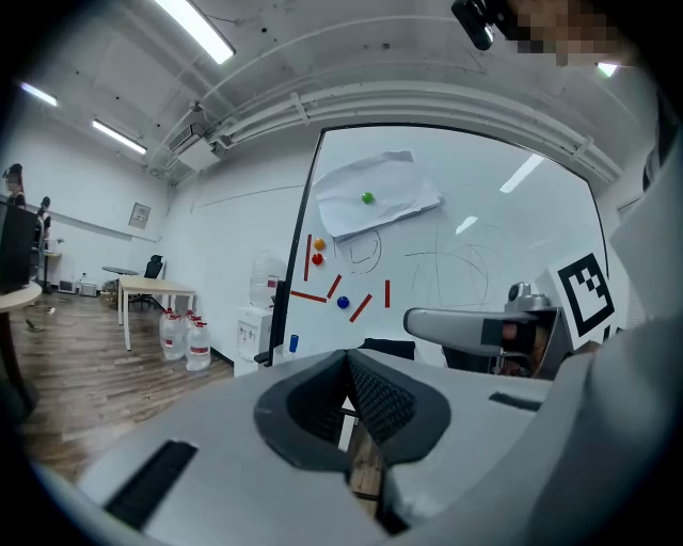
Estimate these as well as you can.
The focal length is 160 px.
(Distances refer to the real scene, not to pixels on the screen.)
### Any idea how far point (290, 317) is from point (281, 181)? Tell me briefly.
The distance of point (290, 317) from point (281, 181) is about 71.9 inches.

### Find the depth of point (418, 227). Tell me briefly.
The camera's distance to point (418, 227) comes out to 14.4 inches.

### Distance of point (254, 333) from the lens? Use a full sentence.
In this image, the depth of point (254, 333) is roughly 45.8 inches.

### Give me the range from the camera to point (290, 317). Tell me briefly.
The camera's distance to point (290, 317) comes out to 16.5 inches.

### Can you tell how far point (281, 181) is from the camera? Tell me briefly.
In camera coordinates, point (281, 181) has a depth of 66.2 inches.

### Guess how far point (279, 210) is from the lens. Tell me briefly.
Point (279, 210) lies at roughly 63.5 inches from the camera.

